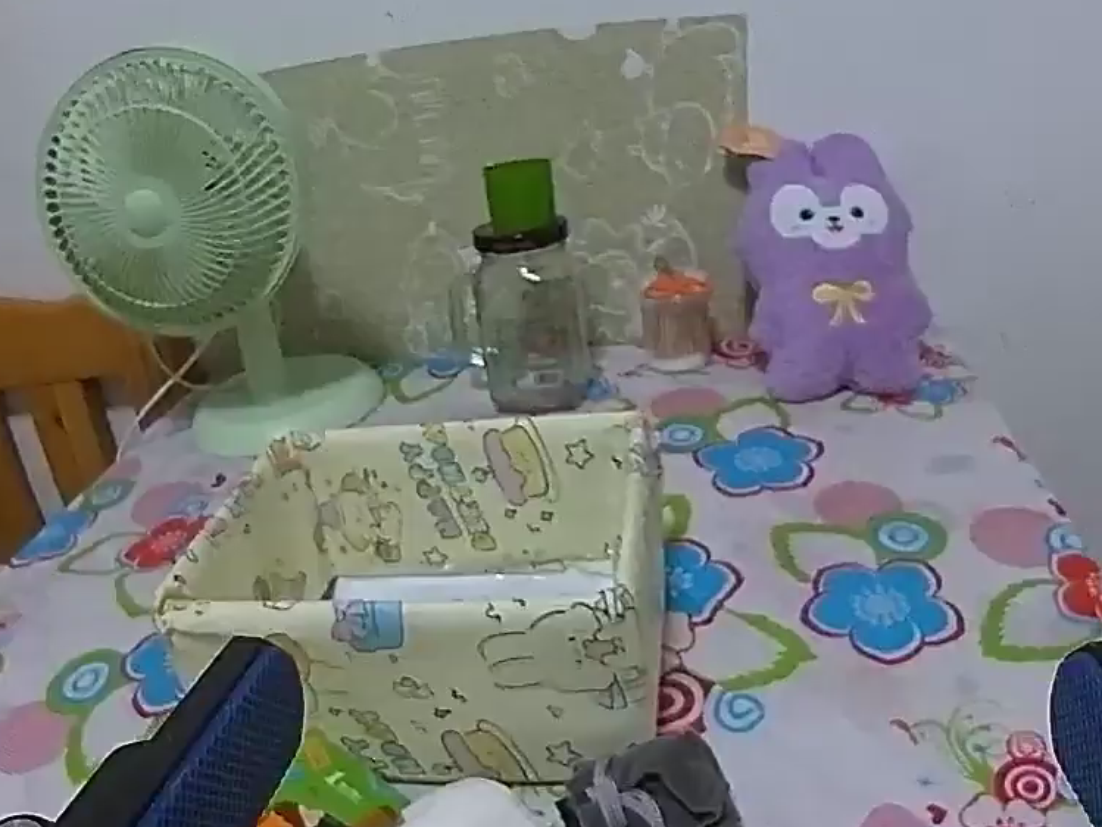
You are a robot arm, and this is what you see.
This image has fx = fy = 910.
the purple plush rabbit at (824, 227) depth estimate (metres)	0.675
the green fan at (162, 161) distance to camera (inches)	20.7
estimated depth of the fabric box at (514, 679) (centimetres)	31.4
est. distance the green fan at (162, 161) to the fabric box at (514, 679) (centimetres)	43.9
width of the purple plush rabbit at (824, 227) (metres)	0.119
